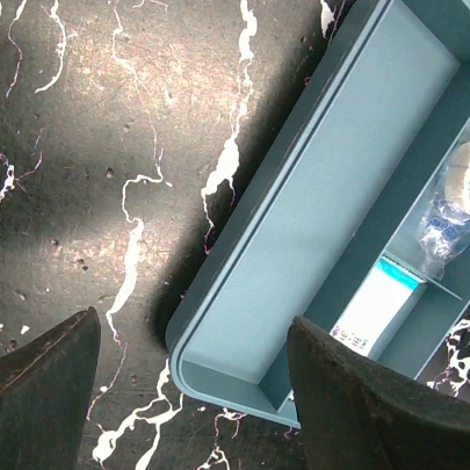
1. Need the left-right offset of the teal tray at (414, 69) wrt the fingertips.
109 mm right, roughly.
2. From the tips of the fingers, how far forward along the approach axis is the teal tray at (414, 69)?
Still 138 mm.
